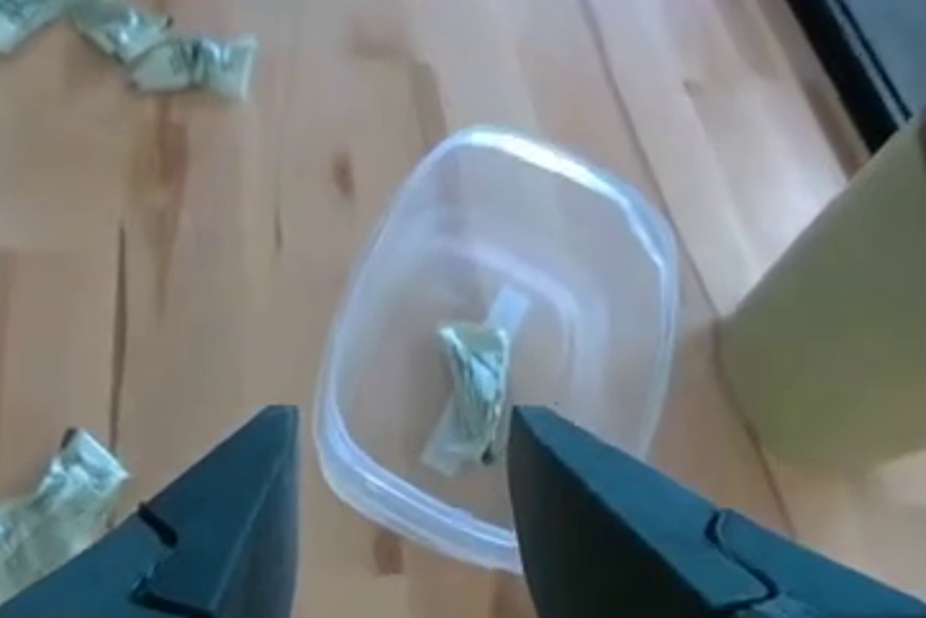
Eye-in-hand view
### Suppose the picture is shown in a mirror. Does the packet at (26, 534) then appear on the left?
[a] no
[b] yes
a

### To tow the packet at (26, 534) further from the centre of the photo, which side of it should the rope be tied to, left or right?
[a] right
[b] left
b

